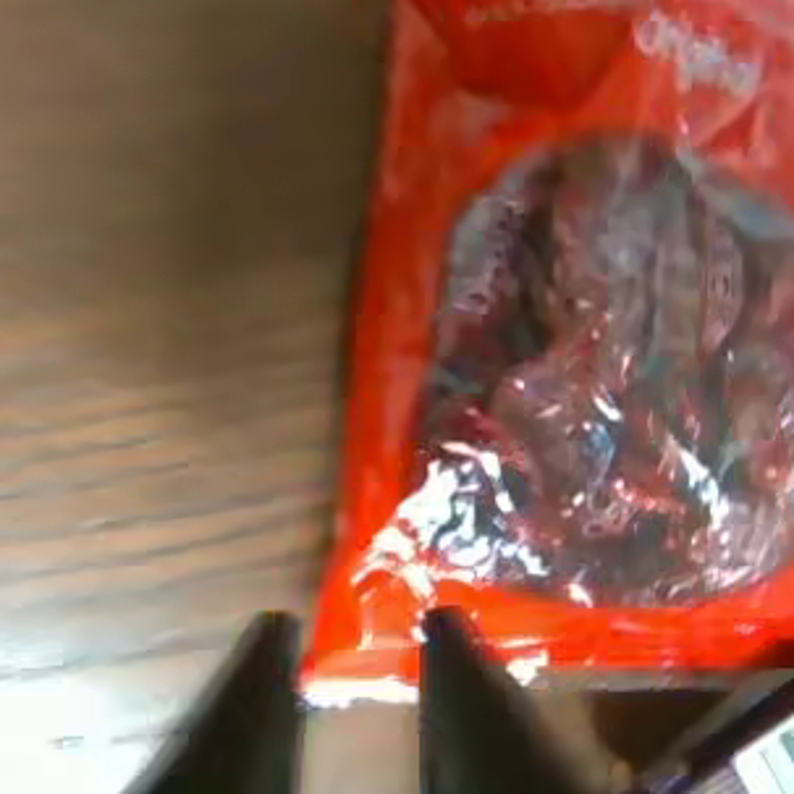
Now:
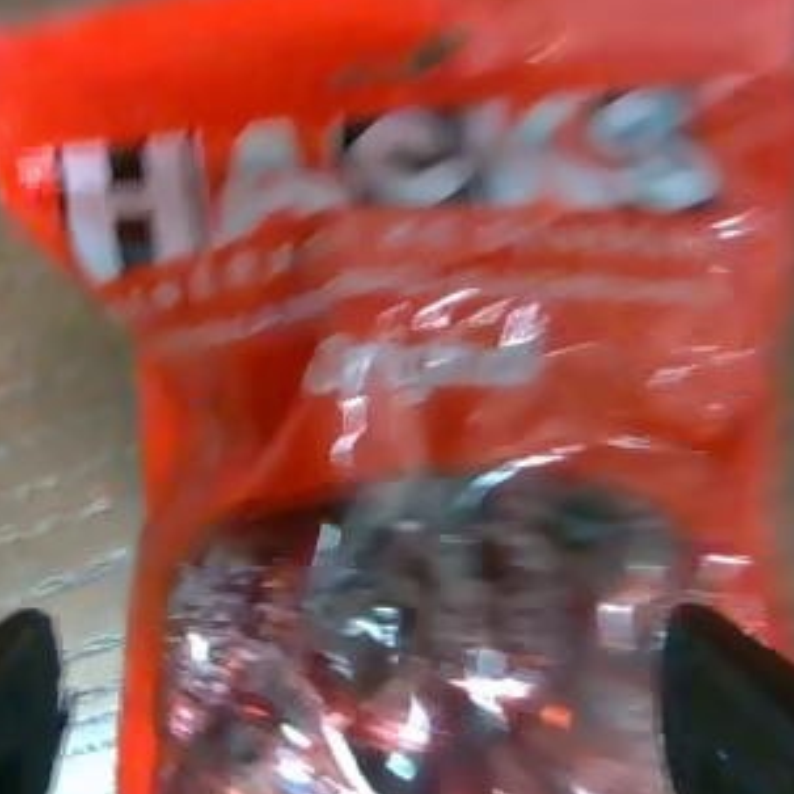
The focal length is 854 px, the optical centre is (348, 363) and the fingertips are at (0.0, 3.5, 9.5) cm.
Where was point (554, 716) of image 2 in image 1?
[730, 361]
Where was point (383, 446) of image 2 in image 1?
[667, 112]
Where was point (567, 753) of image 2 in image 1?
[733, 391]
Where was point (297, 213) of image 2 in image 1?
out of view
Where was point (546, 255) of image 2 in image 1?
[779, 1]
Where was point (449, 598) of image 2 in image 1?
[674, 256]
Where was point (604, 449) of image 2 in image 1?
[778, 171]
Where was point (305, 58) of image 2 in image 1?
out of view
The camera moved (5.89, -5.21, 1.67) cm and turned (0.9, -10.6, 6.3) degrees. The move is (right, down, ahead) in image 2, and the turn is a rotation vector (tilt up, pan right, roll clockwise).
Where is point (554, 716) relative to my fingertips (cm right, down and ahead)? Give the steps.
In image 1: (730, 361)
Lens distortion: small
Corrected for the turn = (730, 361) rotated by (-0.9, 10.6, -6.3) degrees = (937, 319)
Disparity in y = 319 - 716 = -397 px
Pixels from centre = 319 - 363 = -44 px
Depth = (focal length · move down - pixels from centre · move ahead) / disparity = (854 · (-5.21) - (-44) · 1.67) / (-397) = (-4449.34 - (-73.48)) / (-397) = -4375.86 / (-397) = 11.0 cm
Right of the camera = (x - centre x) · depth / focal length = (554 - 348) · 11.0 / 854 = 2.7 cm
Down from the camera = (y - centre y) · depth / focal length = (716 - 363) · 11.0 / 854 = 4.5 cm
From the fingertips = (right, down, depth) - fingertips = (2.7, 4.5, 11.0) - (0.0, 3.5, 9.5) = (2.7, 1.0, 1.5) cm
Would closing now pinch that exact spot? maybe
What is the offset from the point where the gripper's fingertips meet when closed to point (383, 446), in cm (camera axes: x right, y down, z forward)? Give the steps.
In image 1: (667, 112)
Lens distortion: small
Corrected for the turn = (667, 112) rotated by (-0.9, 10.6, -6.3) degrees = (827, 59)
Disparity in x = 827 - 383 = 444 px
Pixels from centre = 827 - 348 = 479 px
Depth = (focal length · move right - pixels from centre · move ahead) / disparity = (854 · 5.89 - 479 · 1.67) / 444 = (5030.06 - 799.93) / 444 = 4230.13 / 444 = 9.5 cm
Right of the camera = (x - centre x) · depth / focal length = (383 - 348) · 9.5 / 854 = 0.4 cm
Down from the camera = (y - centre y) · depth / focal length = (446 - 363) · 9.5 / 854 = 0.9 cm
From the fingertips = (right, down, depth) - fingertips = (0.4, 0.9, 9.5) - (0.0, 3.5, 9.5) = (0.4, -2.6, 0.0) cm
Would closing now pinch that exact spot? no
